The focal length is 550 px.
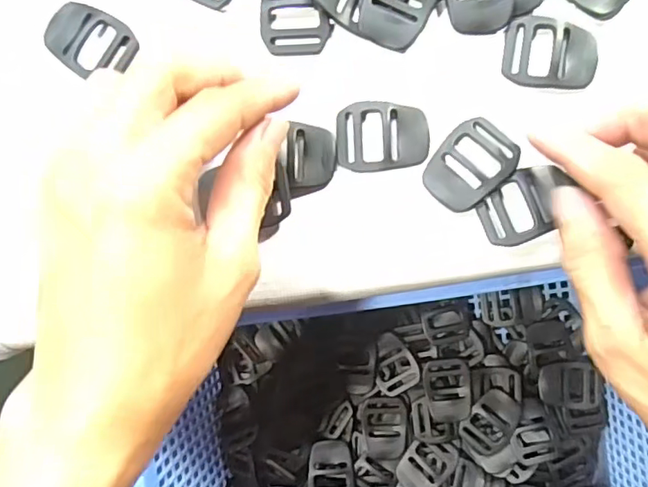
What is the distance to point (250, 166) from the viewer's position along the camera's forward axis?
7.29 inches

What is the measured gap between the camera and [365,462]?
13.92 inches

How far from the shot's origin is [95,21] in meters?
0.232

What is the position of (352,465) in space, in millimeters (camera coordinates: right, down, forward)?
(18, 141, 352)

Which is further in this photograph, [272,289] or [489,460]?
[489,460]

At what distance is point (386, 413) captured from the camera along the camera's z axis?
1.174ft

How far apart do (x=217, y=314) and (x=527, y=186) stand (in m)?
0.132

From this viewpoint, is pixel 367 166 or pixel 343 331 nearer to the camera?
pixel 367 166

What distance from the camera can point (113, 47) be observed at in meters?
0.234

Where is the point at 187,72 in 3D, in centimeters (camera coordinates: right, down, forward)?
(-4.4, -5.6, 17.9)

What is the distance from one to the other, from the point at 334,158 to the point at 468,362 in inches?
7.18

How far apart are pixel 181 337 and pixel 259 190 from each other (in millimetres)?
56

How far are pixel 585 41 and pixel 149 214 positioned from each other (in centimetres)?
18.6

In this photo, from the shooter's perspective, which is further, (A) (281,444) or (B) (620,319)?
(A) (281,444)

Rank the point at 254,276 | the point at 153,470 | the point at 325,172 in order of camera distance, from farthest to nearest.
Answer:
the point at 153,470 → the point at 325,172 → the point at 254,276

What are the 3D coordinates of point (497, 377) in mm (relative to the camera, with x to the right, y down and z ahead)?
(111, 86, 351)

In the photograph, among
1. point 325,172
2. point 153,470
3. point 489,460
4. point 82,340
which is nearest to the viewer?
point 82,340

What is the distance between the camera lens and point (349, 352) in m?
0.356

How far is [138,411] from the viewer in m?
0.157

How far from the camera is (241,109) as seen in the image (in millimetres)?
174

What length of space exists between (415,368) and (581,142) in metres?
0.195

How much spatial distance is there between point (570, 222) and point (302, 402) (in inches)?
8.60

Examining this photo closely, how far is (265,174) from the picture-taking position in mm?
189
